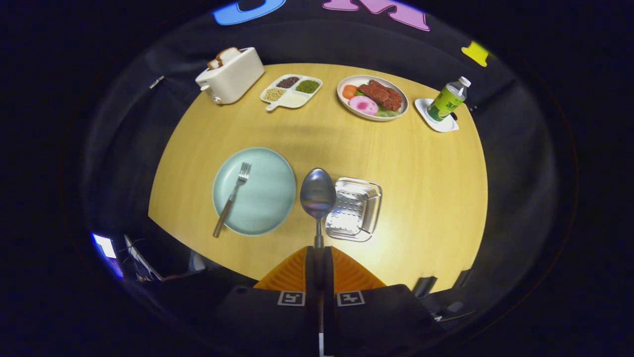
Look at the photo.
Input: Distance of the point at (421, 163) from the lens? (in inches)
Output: Roughly 13.0 inches.
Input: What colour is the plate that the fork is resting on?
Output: It is a pale blue-green.
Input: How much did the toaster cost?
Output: I can't tell the toaster's price from the photo.
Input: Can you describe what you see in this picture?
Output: I see a light wooden table set with a toaster, a plate with a fork on it, a shiny metallic tray, a divided dish, a plate of food and a bottle, with a spoon held in my gripper.
